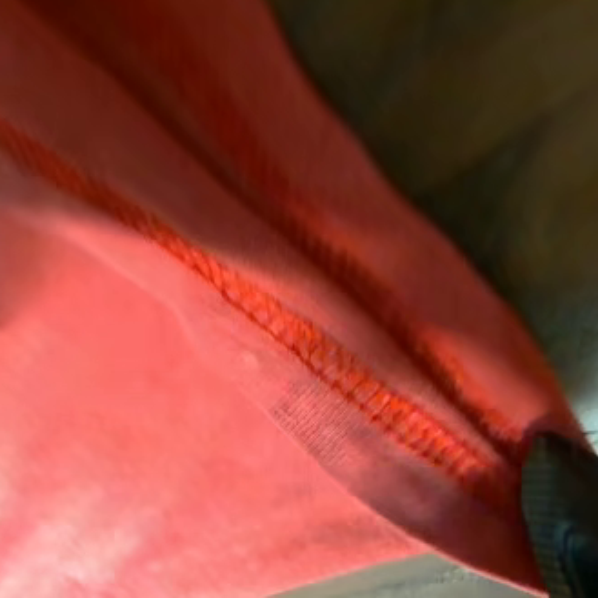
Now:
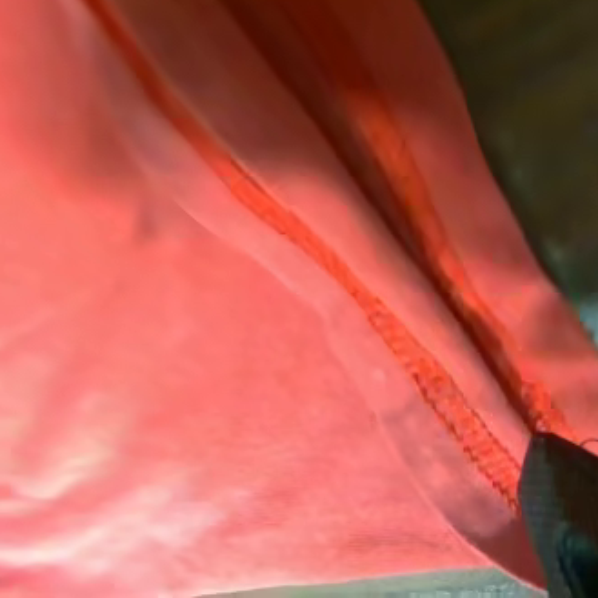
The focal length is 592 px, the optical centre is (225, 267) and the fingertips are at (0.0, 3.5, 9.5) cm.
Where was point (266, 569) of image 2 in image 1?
[193, 593]
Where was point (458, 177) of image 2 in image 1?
[275, 93]
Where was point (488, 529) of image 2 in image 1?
[425, 513]
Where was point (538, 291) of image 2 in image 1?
[404, 225]
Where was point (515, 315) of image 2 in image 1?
[385, 257]
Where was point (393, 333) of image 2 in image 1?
[251, 301]
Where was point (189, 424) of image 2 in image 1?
[74, 447]
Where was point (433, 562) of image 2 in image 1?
[365, 557]
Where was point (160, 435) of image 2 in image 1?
[47, 462]
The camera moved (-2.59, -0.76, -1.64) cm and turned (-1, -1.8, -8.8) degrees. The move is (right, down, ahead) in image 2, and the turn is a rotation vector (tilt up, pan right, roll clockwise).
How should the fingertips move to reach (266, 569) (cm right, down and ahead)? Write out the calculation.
Match in image 1: (193, 593)
Lens distortion: small
With the camera's turn undone = (193, 593) rotated by (1, 1.8, 8.8) degrees = (164, 572)
Disparity in x = 164 − 266 = -102 px
Pixels from centre = 164 − 225 = -61 px
Depth = (focal length × move right − pixels from centre × move ahead) ÷ disparity = (592 × (-2.59) − (-61) × (-1.64)) ÷ (-102) = (-1533.28 − 100.04) ÷ (-102) = -1633.32 ÷ (-102) = 16.0 cm
Right of the camera = (x − centre x) × depth ÷ focal length = (266 − 225) × 16.0 ÷ 592 = 1.1 cm
Down from the camera = (y − centre y) × depth ÷ focal length = (569 − 267) × 16.0 ÷ 592 = 8.2 cm
Offset = (right, down, depth) − fingertips = (1.1, 8.2, 16.0) − (0.0, 3.5, 9.5) = (1.1, 4.7, 6.5) cm
If I closed now, would that point be between the fingertips? no
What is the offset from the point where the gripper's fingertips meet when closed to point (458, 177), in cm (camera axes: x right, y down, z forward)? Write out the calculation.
Match in image 1: (275, 93)
Lens distortion: small
With the camera's turn undone = (275, 93) rotated by (1, 1.8, 8.8) degrees = (321, 92)
Disparity in x = 321 − 458 = -137 px
Pixels from centre = 321 − 225 = 96 px
Depth = (focal length × move right − pixels from centre × move ahead) ÷ disparity = (592 × (-2.59) − 96 × (-1.64)) ÷ (-137) = (-1533.28 − (-157.44)) ÷ (-137) = -1375.84 ÷ (-137) = 10.0 cm
Right of the camera = (x − centre x) × depth ÷ focal length = (458 − 225) × 10.0 ÷ 592 = 3.9 cm
Down from the camera = (y − centre y) × depth ÷ focal length = (177 − 267) × 10.0 ÷ 592 = -1.5 cm
Offset = (right, down, depth) − fingertips = (3.9, -1.5, 10.0) − (0.0, 3.5, 9.5) = (3.9, -5.0, 0.5) cm
If I closed now, would that point be between the fingertips? no
